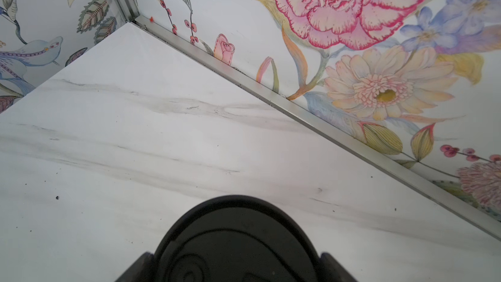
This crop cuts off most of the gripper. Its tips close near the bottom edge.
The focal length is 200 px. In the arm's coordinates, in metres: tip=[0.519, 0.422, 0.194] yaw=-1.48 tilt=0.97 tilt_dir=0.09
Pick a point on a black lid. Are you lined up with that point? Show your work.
Black lid: pixel (233, 275)
Where the gripper would land if lowered vertically: (235, 266)
Offset right in the image ≈ -0.001 m
Offset up in the image ≈ -0.003 m
Image right, in the arm's axes = (cos(yaw), sin(yaw)) = (cos(-1.48), sin(-1.48)) = (0.091, -0.996)
Image up, in the arm's axes = (-sin(yaw), cos(yaw)) = (0.996, 0.091)
Move = offset right * image right + offset up * image up = -0.001 * (0.091, -0.996) + (-0.003) * (0.996, 0.091) = (-0.003, 0.001) m
New position = tip + move = (0.519, 0.422) + (-0.003, 0.001) = (0.516, 0.423) m
Distance to move = sqrt((-0.003)^2 + 0.001^2) = 0.003 m
Lined up (within 0.02 m)? 0.003 < 0.02, so yes
